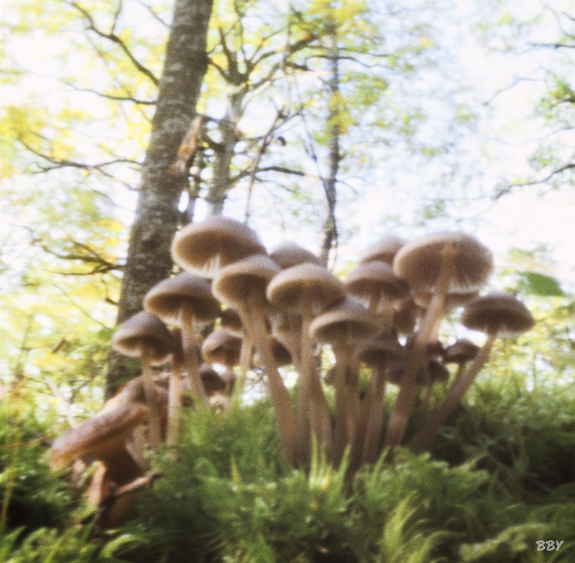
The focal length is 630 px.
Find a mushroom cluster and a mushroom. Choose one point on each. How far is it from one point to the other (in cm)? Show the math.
Mushroom cluster: at (305, 324), depth ≈ 22.5 cm
Mushroom: at (440, 279), depth ≈ 23.9 cm
Offset across the image ≈ 5.4 cm
Depth offset = 23.9 - 22.5 = 1.4 cm
Total distance = √(offset across the image² + depth offset²) = √(5.4² + 1.4²) = 5.6 cm
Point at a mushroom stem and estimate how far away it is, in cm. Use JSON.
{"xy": [419, 355], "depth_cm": 23.2}
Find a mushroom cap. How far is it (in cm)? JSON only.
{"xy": [96, 434], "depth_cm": 18.3}
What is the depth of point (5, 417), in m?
0.202
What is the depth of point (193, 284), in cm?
24.0
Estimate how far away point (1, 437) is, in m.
0.197
